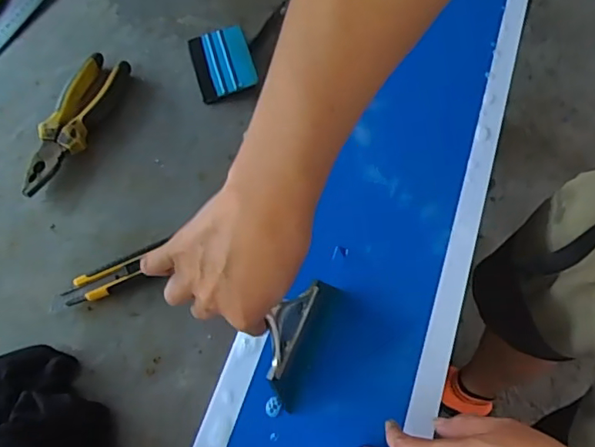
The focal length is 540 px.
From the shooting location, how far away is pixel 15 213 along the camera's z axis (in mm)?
571

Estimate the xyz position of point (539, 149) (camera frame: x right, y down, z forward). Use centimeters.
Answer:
(67.7, -20.8, 150.6)

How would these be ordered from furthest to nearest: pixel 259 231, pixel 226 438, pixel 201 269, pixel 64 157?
pixel 64 157 → pixel 226 438 → pixel 201 269 → pixel 259 231

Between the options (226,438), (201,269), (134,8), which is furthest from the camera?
(134,8)

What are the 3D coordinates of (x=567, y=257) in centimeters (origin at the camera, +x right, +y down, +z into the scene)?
(25.2, 3.2, 50.2)

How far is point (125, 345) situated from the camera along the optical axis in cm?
51.6

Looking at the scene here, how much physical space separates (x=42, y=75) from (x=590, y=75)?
1.589 meters

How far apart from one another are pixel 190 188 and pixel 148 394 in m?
0.222

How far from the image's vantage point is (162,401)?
0.498 metres

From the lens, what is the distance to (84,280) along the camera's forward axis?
1.735 ft

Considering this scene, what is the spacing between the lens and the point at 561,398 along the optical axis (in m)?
1.196

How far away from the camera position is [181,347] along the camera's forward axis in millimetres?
519

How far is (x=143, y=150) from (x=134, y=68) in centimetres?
11.7

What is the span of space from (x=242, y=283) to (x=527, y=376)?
36.32 inches

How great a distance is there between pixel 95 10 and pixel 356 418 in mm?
590

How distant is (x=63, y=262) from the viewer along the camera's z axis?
55.3 cm

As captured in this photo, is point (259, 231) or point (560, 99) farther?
point (560, 99)

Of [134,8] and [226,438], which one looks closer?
[226,438]

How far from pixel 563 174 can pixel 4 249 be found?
1.372 meters

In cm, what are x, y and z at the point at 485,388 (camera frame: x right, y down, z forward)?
(38.5, 33.7, 110.5)

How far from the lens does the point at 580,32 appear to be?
171.0cm

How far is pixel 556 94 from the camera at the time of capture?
1608 millimetres

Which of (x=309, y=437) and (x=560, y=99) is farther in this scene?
(x=560, y=99)
